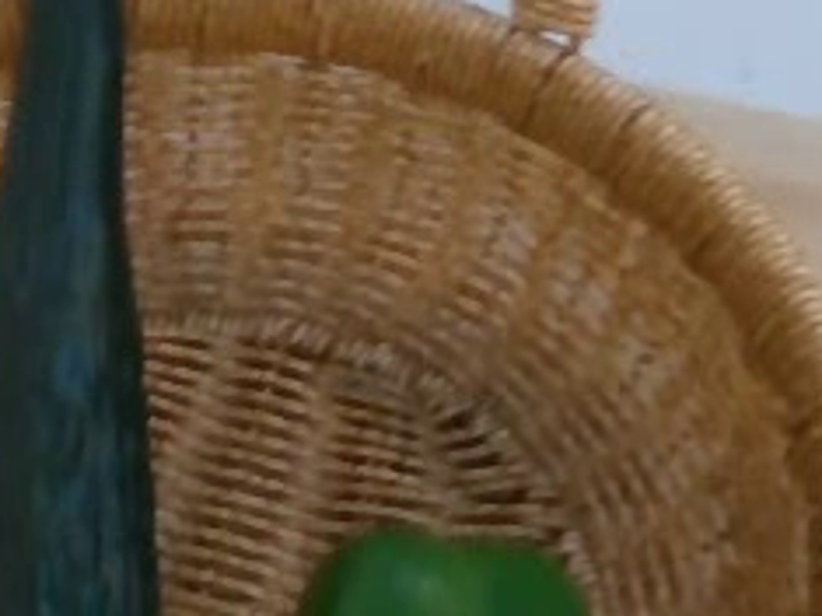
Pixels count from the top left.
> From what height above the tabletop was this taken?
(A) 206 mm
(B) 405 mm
B
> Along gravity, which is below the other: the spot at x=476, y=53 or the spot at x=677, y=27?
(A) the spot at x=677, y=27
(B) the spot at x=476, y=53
A
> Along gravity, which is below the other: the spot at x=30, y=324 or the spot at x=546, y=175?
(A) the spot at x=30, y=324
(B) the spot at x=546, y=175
B
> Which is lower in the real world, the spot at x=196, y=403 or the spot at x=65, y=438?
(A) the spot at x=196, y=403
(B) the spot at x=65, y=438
A
